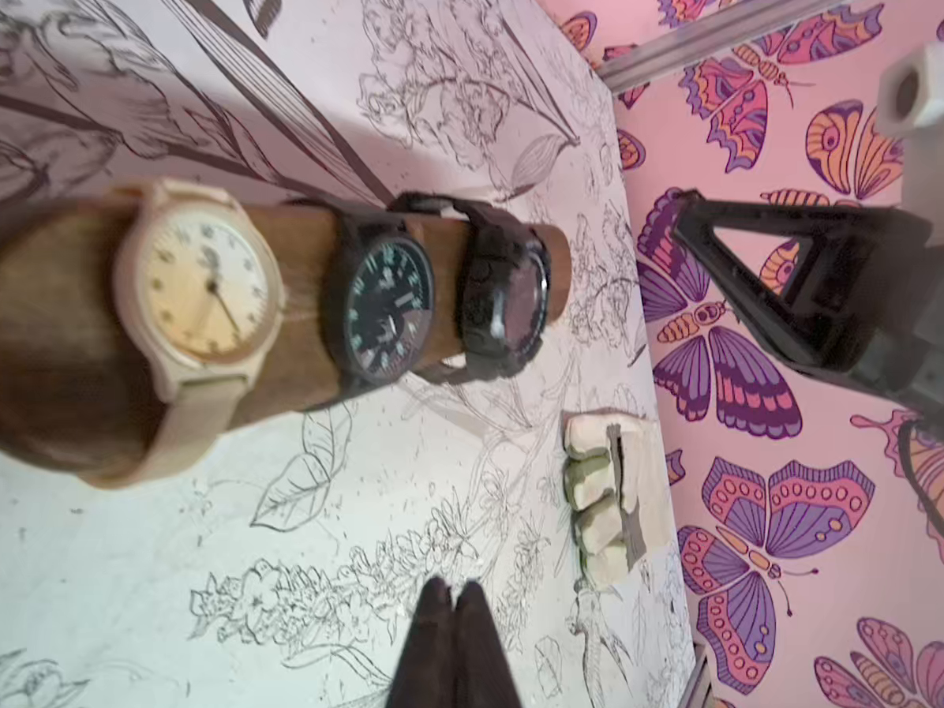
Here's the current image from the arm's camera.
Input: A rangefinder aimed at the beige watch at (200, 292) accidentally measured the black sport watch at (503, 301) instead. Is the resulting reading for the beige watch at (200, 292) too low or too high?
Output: Too high.
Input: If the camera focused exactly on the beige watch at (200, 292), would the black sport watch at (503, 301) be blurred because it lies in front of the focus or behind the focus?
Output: Behind the focus.
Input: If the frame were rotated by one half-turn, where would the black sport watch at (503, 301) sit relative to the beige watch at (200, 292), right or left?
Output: Left.
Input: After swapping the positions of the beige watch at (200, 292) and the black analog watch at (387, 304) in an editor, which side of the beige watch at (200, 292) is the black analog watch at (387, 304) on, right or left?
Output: Left.
